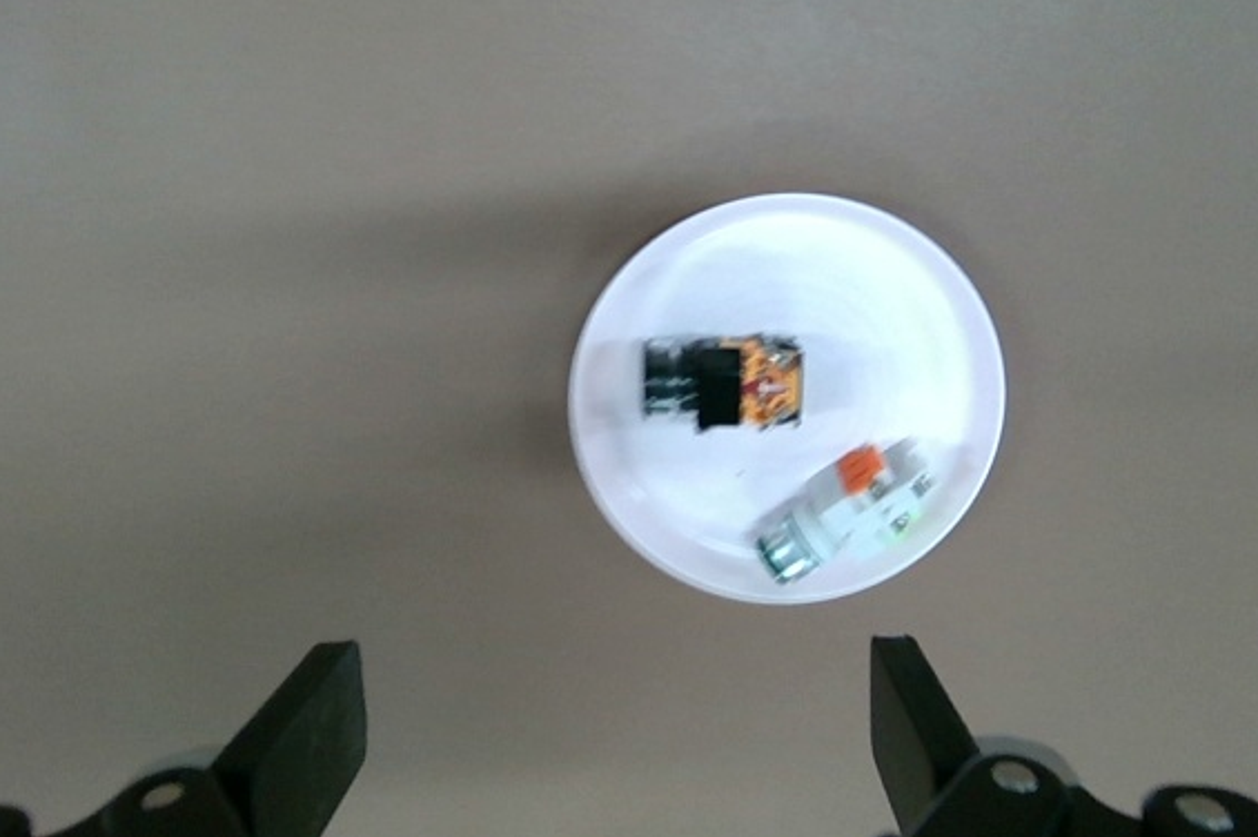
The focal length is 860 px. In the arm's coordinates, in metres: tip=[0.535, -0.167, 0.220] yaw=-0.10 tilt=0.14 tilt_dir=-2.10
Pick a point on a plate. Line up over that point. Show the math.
Plate: pixel (934, 303)
Going straight down, the gripper lands at: (670, 363)
Error right in the image ≈ 0.112 m
Error up in the image ≈ 0.022 m
Image right, in the arm's axes = (cos(yaw), sin(yaw)) = (cos(-0.10), sin(-0.10)) = (0.995, -0.100)
Image up, in the arm's axes = (-sin(yaw), cos(yaw)) = (0.100, 0.995)
Move = error right × image right + error up × image up = 0.112 × (0.995, -0.100) + 0.022 × (0.100, 0.995) = (0.114, 0.011) m
New position = tip + move = (0.535, -0.167) + (0.114, 0.011) = (0.649, -0.156) m
Length of the move = √(0.114² + 0.011²) = 0.115 m
Lined up to begin with (within 0.02 m)? 0.115 ≥ 0.02, so no
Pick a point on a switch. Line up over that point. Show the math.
Switch: pixel (720, 383)
Going straight down, the gripper lands at: (670, 363)
Error right in the image ≈ 0.021 m
Error up in the image ≈ -0.007 m
Image right, in the arm's axes = (cos(yaw), sin(yaw)) = (cos(-0.10), sin(-0.10)) = (0.995, -0.100)
Image up, in the arm's axes = (-sin(yaw), cos(yaw)) = (0.100, 0.995)
Move = error right × image right + error up × image up = 0.021 × (0.995, -0.100) + (-0.007) × (0.100, 0.995) = (0.020, -0.009) m
New position = tip + move = (0.535, -0.167) + (0.020, -0.009) = (0.555, -0.176) m
Length of the move = √(0.020² + (-0.009)²) = 0.022 m
Lined up to begin with (within 0.02 m)? 0.022 ≥ 0.02, so no
